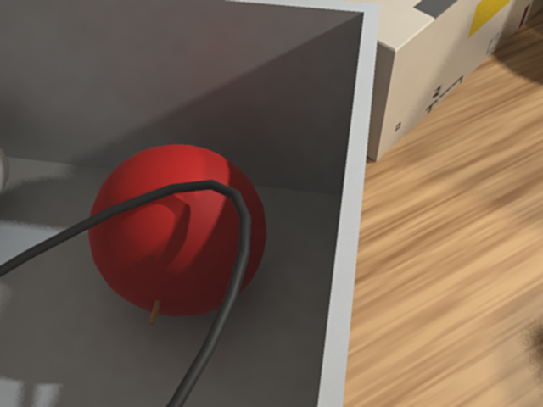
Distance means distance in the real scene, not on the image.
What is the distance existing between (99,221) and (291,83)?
0.342 ft

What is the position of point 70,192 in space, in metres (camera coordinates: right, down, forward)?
(-0.109, -0.006, 0.350)

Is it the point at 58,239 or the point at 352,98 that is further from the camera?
the point at 352,98

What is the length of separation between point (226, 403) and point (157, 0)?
17.2 centimetres

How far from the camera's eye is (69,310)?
1.006ft

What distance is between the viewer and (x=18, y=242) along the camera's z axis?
331mm

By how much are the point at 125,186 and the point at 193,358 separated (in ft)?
0.285

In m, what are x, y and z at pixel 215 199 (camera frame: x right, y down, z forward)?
(-0.022, -0.002, 0.255)

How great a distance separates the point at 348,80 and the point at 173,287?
4.57 inches

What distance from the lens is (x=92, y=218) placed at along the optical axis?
248 mm

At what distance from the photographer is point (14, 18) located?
11.17 inches

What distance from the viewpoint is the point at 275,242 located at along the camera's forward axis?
329 mm

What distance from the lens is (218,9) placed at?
0.263m

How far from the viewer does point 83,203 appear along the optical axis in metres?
0.345

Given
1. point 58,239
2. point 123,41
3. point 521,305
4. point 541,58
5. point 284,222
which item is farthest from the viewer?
point 541,58

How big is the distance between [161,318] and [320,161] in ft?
0.360

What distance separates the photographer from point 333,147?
31.7cm

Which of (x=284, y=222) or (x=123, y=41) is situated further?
(x=284, y=222)

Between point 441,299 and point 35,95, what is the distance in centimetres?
22.3

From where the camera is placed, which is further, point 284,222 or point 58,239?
point 284,222

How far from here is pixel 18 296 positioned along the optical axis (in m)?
0.312

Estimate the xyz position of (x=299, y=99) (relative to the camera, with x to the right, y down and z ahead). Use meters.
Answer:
(0.013, -0.047, 0.295)

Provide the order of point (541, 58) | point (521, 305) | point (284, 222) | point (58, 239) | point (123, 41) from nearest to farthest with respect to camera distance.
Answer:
point (58, 239), point (123, 41), point (521, 305), point (284, 222), point (541, 58)
